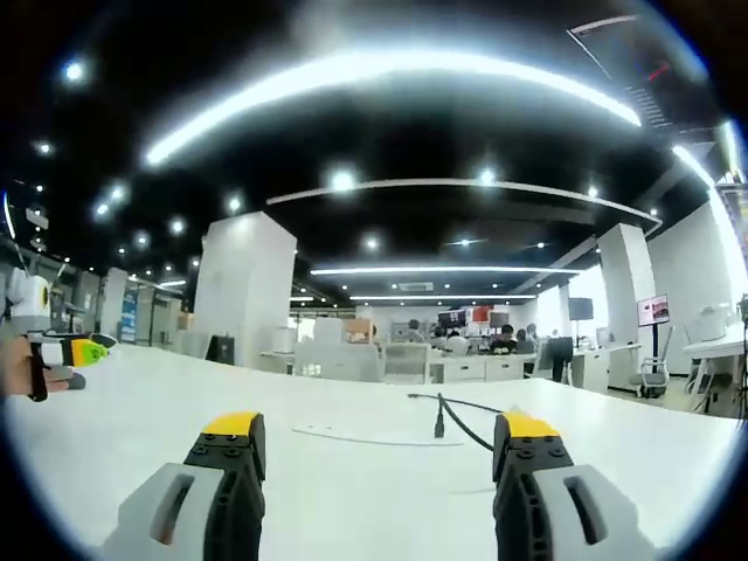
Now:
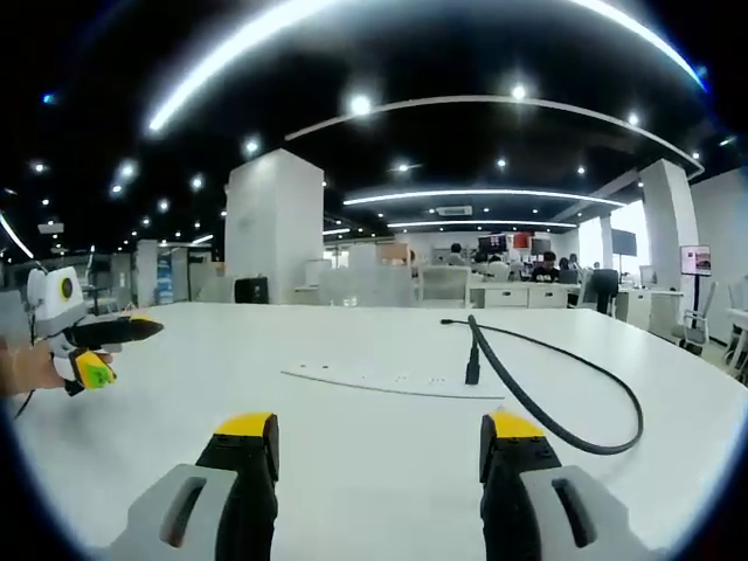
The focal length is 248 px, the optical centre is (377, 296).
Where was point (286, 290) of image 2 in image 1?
[252, 353]
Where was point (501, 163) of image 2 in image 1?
[465, 241]
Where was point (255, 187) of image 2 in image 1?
[232, 244]
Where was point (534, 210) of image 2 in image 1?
[494, 285]
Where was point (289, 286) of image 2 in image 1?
[255, 350]
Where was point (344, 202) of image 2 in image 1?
[311, 272]
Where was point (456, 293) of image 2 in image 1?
[416, 369]
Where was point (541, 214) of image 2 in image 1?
[501, 288]
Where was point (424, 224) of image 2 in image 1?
[386, 299]
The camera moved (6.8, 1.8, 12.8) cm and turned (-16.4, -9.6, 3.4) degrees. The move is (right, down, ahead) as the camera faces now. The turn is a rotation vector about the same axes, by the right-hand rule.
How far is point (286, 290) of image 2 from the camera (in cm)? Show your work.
Same point in image 1: (252, 353)
Lens distortion: too large to triangulate
Depth ≈ 279.8 cm
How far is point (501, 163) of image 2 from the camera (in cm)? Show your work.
Same point in image 1: (465, 241)
Lens distortion: too large to triangulate
Depth ≈ 327.5 cm
